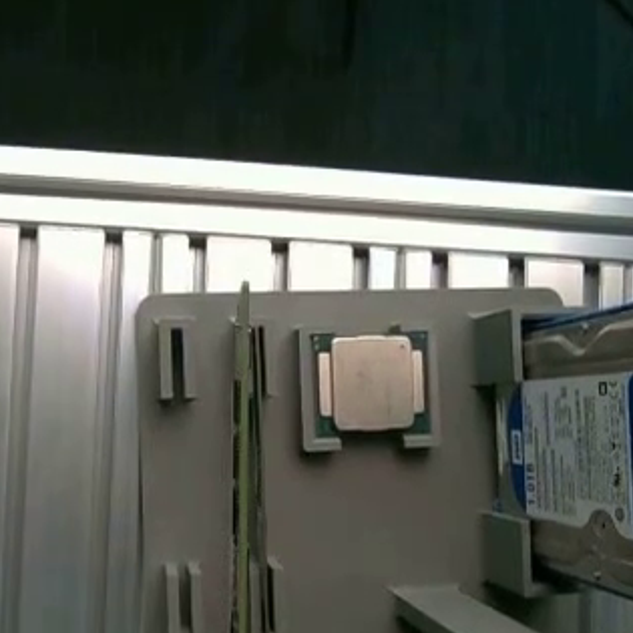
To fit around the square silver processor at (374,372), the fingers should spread fifty millimetres.
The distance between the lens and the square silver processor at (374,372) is three hundred sixty-one millimetres.
